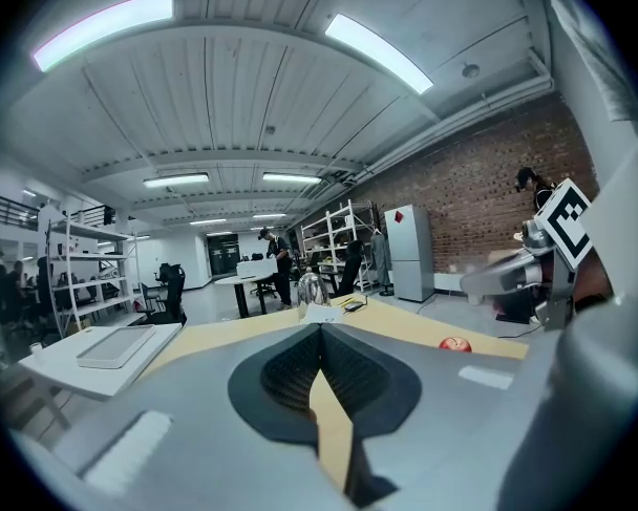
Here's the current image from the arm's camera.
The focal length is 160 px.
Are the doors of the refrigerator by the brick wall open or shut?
Shut

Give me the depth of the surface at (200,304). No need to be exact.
3.5 metres

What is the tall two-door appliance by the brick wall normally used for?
Keeping food cold

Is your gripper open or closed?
Your gripper looks closed, with its dark fingertips meeting at the far end.

